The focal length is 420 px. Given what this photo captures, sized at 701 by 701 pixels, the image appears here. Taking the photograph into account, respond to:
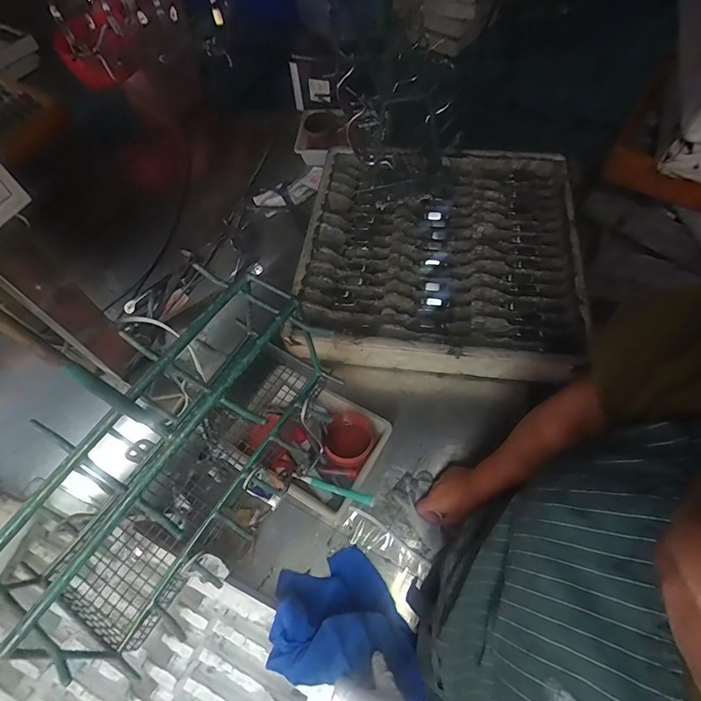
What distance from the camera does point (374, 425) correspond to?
70.0 cm

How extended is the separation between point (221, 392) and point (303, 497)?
0.374m

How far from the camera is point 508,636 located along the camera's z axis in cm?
29.1

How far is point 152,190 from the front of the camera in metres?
1.078

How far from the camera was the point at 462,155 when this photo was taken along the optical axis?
959mm

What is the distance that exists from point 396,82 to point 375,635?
0.791 m

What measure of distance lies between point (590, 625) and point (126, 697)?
1.864ft

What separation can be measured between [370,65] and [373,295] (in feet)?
1.247

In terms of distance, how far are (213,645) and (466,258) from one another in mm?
773

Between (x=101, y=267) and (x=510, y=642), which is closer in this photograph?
(x=510, y=642)

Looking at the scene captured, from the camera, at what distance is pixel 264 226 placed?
100.6 centimetres

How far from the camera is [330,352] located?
0.779m

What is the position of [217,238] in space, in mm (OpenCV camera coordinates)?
(-310, -261, 984)

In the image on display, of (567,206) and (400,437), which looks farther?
(567,206)

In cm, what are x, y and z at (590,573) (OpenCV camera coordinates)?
(14.4, 13.4, 25.4)

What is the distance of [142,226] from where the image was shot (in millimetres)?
1026

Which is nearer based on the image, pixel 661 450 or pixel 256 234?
pixel 661 450

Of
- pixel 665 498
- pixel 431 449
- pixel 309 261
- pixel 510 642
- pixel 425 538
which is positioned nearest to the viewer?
pixel 665 498

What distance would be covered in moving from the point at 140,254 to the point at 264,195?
0.319m

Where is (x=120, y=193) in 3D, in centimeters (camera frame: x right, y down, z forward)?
(-58.5, -39.9, 107.6)

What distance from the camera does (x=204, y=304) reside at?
902 mm

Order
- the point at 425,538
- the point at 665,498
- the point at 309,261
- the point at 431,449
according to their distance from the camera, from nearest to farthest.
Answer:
the point at 665,498 < the point at 425,538 < the point at 431,449 < the point at 309,261

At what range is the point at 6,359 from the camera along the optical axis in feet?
3.706
